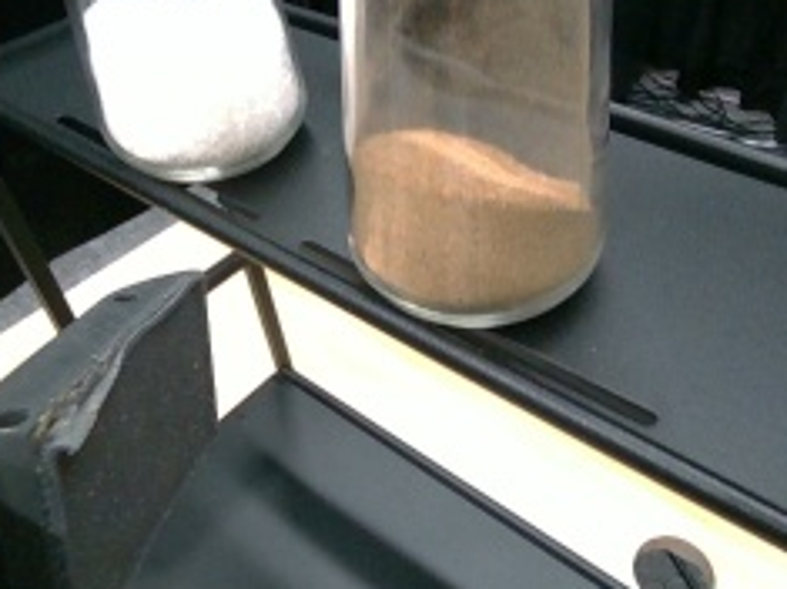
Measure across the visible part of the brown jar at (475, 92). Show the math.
Real size: about 5.9 cm
Edges: (343, 92), (607, 92)
Apparent size = 607 - 343 = 264 px
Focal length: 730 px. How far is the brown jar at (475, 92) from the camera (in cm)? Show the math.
Distance from the camera = focal length * real size / apparent size = 730 * 5.9 / 264 = 16.3 cm
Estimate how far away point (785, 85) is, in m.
2.077
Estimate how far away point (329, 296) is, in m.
0.185
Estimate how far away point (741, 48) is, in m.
2.183
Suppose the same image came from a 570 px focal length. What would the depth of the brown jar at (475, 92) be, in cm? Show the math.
Distance from the camera = focal length * real size / apparent size = 570 * 5.9 / 264 = 12.7 cm
